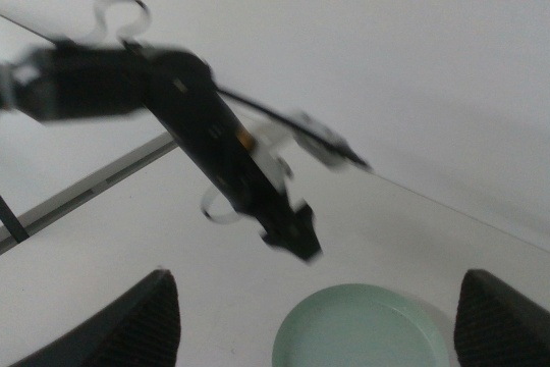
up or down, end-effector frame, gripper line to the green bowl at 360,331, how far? Moving 276 mm down aligns it.
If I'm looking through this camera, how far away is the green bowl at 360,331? It's roughly 535 mm from the lens.
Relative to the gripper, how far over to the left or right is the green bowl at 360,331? Roughly 69 mm to the right.
